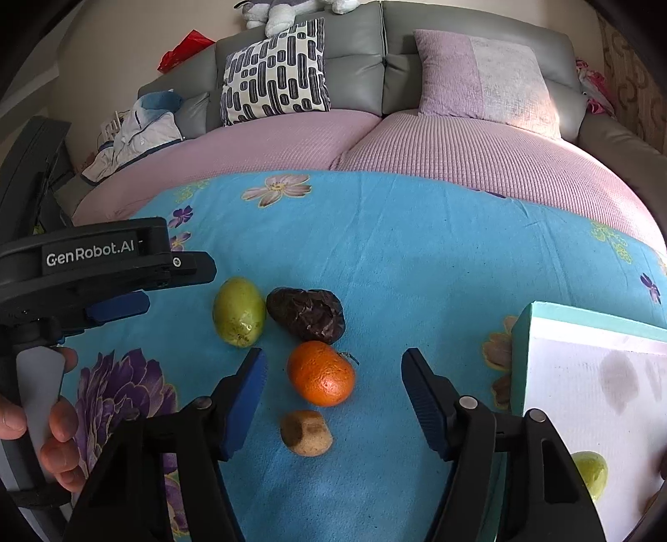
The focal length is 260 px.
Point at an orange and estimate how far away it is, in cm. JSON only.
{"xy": [323, 377], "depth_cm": 11.3}
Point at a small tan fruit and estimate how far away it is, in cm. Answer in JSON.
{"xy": [304, 431], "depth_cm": 10.2}
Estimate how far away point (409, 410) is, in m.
0.118
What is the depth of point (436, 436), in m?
0.060
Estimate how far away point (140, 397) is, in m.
0.132
